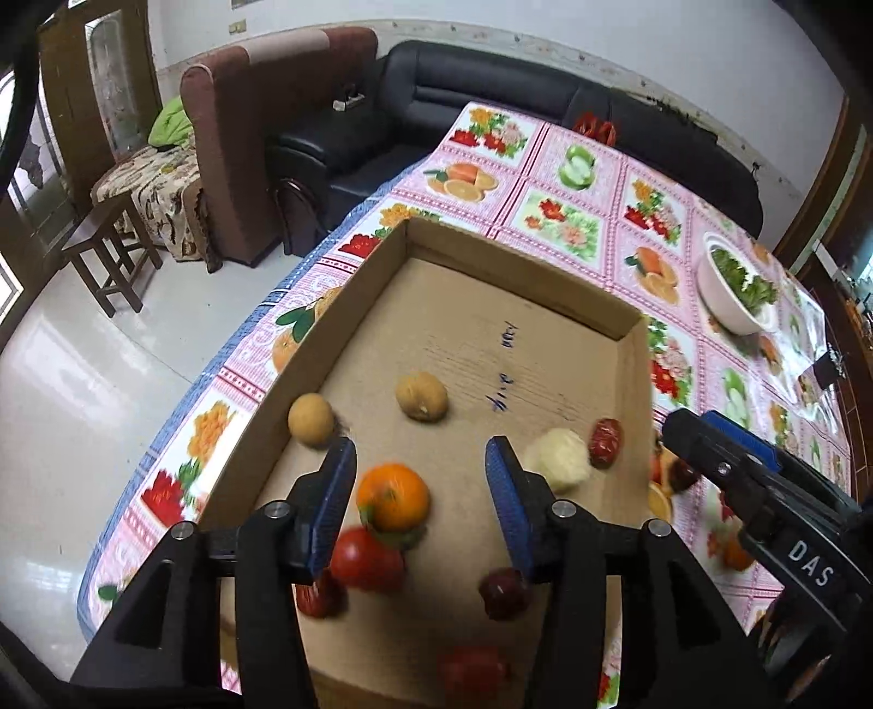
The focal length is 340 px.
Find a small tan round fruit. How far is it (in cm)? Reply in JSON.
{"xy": [423, 397], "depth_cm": 17.9}
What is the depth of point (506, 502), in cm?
9.1
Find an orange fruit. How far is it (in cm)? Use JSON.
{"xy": [392, 498], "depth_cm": 14.1}
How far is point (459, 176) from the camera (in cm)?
34.8
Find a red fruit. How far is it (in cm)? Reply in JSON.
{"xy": [362, 562], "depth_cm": 12.5}
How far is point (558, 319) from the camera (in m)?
0.250
